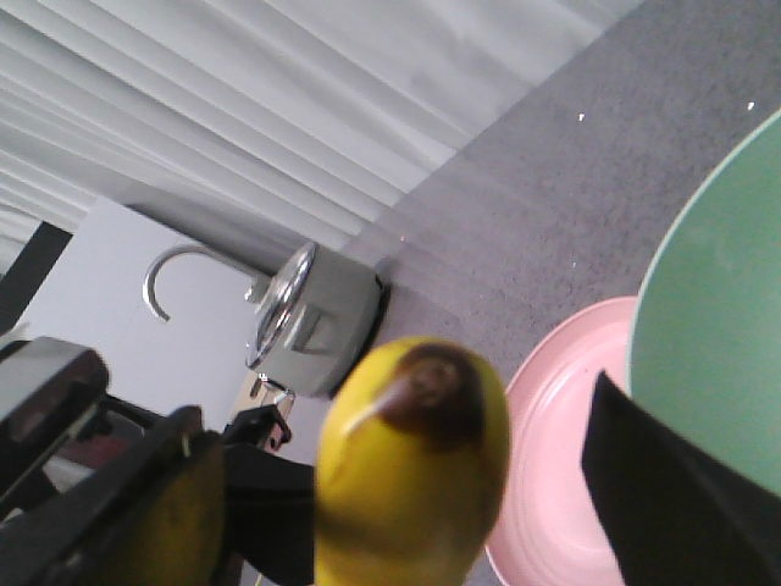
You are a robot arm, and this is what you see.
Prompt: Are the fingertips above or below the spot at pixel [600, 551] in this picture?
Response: Above.

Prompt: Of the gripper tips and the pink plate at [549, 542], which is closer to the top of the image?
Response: The gripper tips.

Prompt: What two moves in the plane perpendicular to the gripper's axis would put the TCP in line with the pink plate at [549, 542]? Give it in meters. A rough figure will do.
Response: 0.10 m to the right, 0.22 m down.

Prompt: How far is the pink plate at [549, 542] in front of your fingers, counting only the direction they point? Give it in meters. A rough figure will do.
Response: 0.20 m.

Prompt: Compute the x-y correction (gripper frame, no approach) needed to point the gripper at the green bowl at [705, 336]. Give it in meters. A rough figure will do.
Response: 0.14 m to the right, 0.05 m down.

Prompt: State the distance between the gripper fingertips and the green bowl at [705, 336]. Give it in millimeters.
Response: 204 mm.

